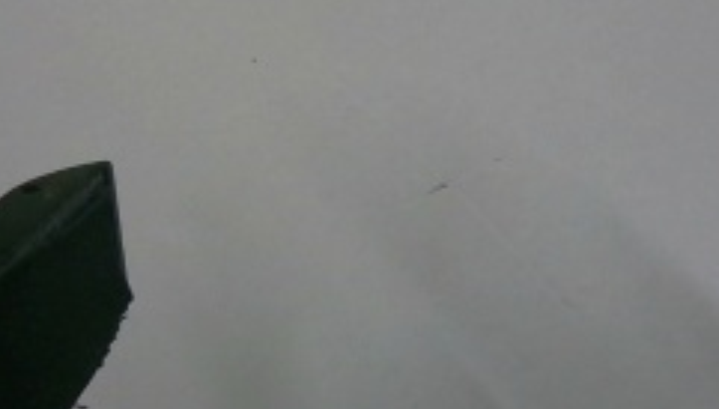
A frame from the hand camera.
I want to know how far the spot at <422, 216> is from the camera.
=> About 16.3 centimetres.
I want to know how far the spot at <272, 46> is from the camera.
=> About 20.0 centimetres.
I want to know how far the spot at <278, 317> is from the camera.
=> About 14.9 centimetres.
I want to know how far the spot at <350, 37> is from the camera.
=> About 20.2 centimetres.
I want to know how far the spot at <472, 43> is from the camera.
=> About 19.9 centimetres.
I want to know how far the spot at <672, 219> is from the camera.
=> About 16.1 centimetres.
